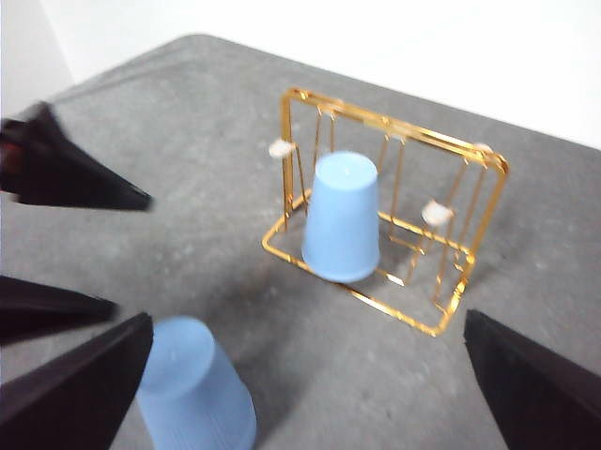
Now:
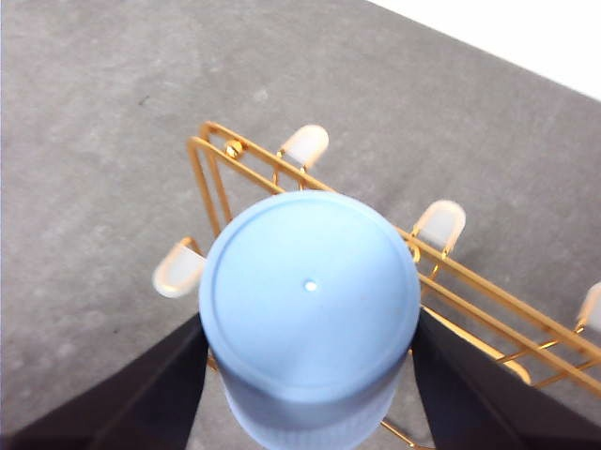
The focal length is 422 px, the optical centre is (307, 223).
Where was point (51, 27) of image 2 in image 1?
[157, 97]
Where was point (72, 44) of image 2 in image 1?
[173, 105]
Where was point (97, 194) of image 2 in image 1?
[198, 177]
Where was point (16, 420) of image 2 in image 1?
[161, 283]
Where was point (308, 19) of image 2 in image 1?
[322, 89]
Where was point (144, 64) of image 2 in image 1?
[220, 114]
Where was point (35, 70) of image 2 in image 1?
[150, 119]
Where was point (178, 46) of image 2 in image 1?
[241, 105]
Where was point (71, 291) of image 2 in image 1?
[189, 223]
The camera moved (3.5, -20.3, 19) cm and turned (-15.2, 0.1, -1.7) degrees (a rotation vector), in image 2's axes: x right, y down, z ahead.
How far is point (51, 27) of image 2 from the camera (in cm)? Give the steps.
Match in image 1: (157, 97)
Lens distortion: small
Without the rotation = (157, 97) rotated by (15.2, -0.1, 1.7) degrees = (143, -44)
Parallax in x = 143 - 51 = 92 px
Pixels from centre = 143 - 307 = -164 px
Depth = (focal length * move right - pixels from centre * move ahead) / parallax = (422 * 3.5 - (-164) * 19) / 92 = (1477 - (-3116)) / 92 = 4593 / 92 = 49.9 cm
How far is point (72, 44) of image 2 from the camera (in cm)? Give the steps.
Match in image 1: (173, 105)
Lens distortion: small
Without the rotation = (173, 105) rotated by (15.2, -0.1, 1.7) degrees = (161, -34)
Parallax in x = 161 - 72 = 89 px
Pixels from centre = 161 - 307 = -146 px
Depth = (focal length * move right - pixels from centre * move ahead) / parallax = (422 * 3.5 - (-146) * 19) / 89 = (1477 - (-2774)) / 89 = 4251 / 89 = 47.8 cm
